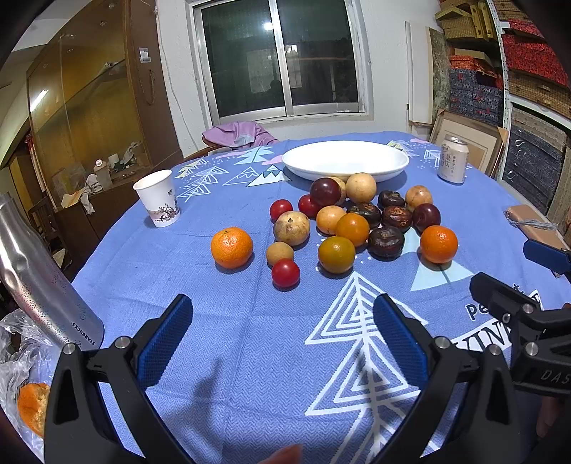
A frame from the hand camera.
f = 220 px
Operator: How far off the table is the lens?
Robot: The camera is at 16.5 centimeters.
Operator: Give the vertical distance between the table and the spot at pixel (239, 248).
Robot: It's 2.6 centimeters up.
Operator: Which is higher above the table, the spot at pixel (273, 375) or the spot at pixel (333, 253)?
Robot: It's the spot at pixel (333, 253).
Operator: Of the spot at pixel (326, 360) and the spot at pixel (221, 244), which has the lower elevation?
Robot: The spot at pixel (326, 360) is lower.
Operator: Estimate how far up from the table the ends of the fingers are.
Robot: The drop is 6.0 centimeters.
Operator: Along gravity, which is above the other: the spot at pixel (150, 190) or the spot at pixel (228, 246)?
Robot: It's the spot at pixel (150, 190).
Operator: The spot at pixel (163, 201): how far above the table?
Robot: Its height is 4.2 centimeters.
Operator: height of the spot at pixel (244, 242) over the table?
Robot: Its height is 2.8 centimeters.
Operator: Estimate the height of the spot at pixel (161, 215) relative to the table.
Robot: It's 2.1 centimeters up.
